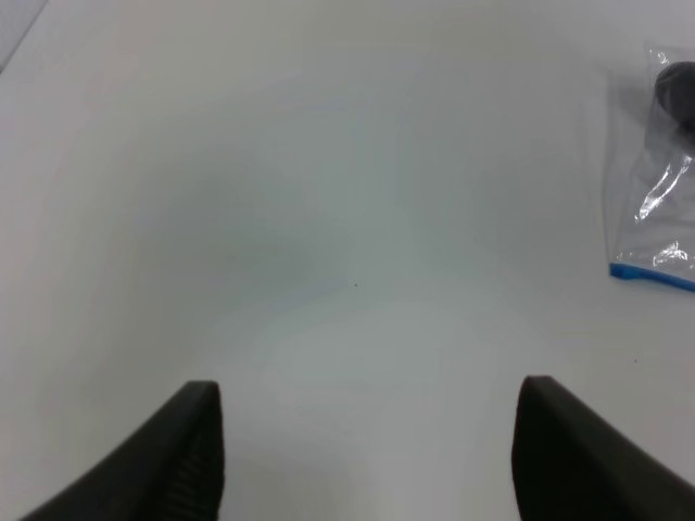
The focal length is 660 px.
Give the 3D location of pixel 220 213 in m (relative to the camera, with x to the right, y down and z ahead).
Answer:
(-0.090, -0.035, 0.447)

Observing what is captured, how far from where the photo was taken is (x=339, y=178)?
18.67 inches

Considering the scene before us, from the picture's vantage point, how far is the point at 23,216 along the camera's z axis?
0.43 m

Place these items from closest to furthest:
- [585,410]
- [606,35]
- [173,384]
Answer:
[585,410] < [173,384] < [606,35]

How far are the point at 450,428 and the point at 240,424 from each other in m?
0.11

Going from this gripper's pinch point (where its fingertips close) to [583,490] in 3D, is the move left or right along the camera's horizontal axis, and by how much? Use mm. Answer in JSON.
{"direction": "right", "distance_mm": 29}

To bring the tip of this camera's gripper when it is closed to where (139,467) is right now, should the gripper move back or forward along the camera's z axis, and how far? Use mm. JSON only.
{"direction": "back", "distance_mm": 34}

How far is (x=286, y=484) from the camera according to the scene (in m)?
0.34

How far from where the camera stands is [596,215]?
467mm

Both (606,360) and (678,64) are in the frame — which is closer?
(606,360)

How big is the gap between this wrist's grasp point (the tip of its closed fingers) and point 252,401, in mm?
251

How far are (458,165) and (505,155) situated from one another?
39mm

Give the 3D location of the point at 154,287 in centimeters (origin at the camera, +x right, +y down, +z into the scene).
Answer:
(-12.2, 1.4, 40.7)

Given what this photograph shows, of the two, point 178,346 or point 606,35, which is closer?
point 178,346

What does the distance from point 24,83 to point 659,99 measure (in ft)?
1.68

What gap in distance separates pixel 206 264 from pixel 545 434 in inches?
13.32

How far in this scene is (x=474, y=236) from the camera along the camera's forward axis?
44.8cm

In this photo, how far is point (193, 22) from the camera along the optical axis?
57.9cm

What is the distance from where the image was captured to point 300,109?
518 millimetres

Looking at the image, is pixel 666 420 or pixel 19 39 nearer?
pixel 666 420

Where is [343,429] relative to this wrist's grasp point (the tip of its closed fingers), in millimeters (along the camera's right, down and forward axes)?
(-9, 59, 234)

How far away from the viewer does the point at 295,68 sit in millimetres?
549

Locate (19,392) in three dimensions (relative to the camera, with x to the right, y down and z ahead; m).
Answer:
(-0.181, 0.069, 0.360)

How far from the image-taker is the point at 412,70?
55.7cm

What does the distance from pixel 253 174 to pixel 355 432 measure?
0.21 metres

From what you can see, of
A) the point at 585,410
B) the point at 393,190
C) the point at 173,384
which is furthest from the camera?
the point at 393,190
